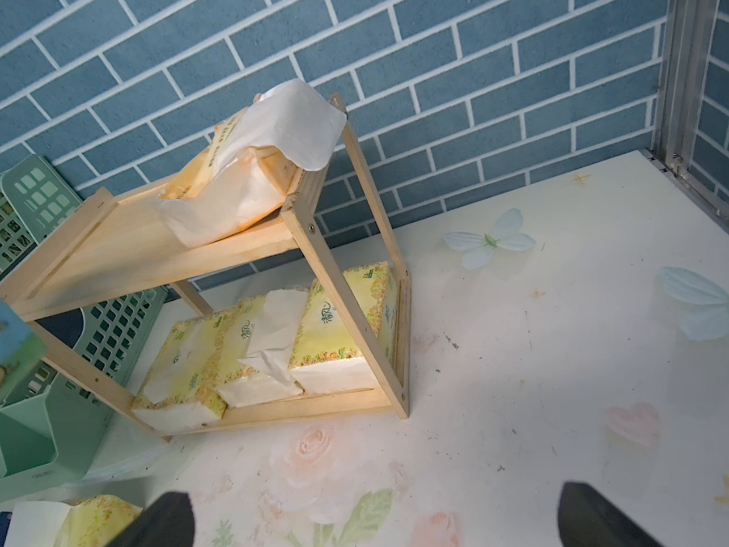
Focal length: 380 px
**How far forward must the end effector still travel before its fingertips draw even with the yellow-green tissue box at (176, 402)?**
Approx. 9.8 inches.

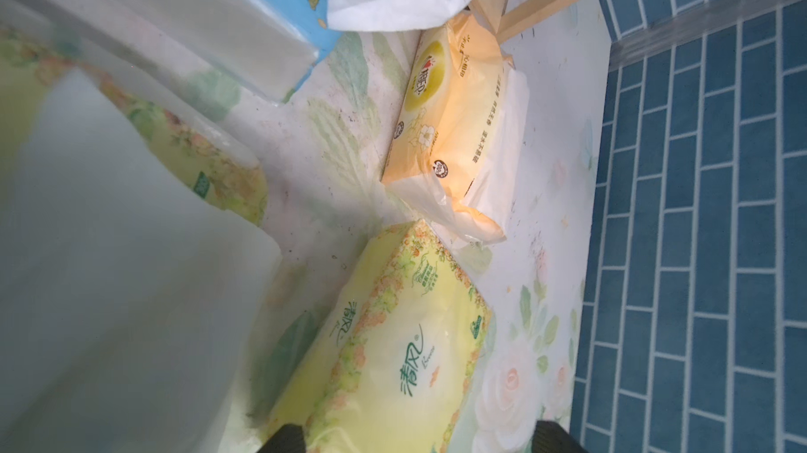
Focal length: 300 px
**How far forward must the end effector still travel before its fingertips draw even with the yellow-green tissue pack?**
Approx. 1.3 inches.

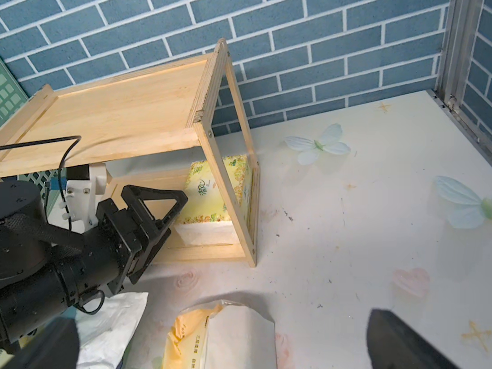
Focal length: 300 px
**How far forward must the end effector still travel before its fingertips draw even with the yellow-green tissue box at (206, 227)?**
Approx. 10.2 inches.

